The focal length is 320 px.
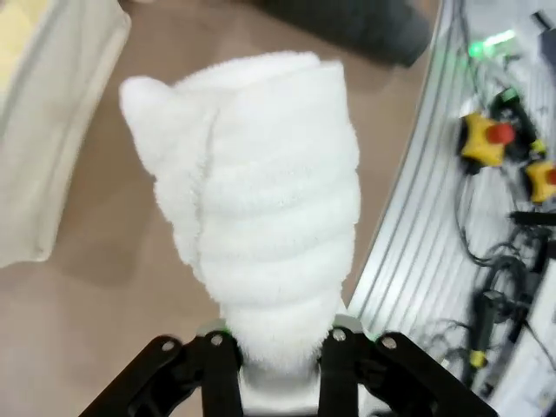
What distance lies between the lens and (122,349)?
0.940 feet

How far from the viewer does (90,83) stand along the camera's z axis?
0.818ft

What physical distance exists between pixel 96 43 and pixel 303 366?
286mm

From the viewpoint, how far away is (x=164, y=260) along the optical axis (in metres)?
0.29

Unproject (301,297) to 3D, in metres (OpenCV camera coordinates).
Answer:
(0.007, 0.026, 0.094)

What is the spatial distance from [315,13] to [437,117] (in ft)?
1.15

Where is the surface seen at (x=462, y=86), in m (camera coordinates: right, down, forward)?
(0.366, -0.251, 0.513)

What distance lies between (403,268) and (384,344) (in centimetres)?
45.2

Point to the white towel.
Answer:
(261,209)

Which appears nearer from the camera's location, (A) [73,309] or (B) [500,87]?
(A) [73,309]

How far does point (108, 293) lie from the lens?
28.2cm

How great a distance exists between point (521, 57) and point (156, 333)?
32.55 inches

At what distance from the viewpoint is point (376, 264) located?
1.628 ft

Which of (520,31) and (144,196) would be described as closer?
(144,196)

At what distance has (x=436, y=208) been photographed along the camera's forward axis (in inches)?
20.11

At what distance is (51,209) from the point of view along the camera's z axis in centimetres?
25.5

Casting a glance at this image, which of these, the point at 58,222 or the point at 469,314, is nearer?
the point at 58,222

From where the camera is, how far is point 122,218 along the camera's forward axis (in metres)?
0.28
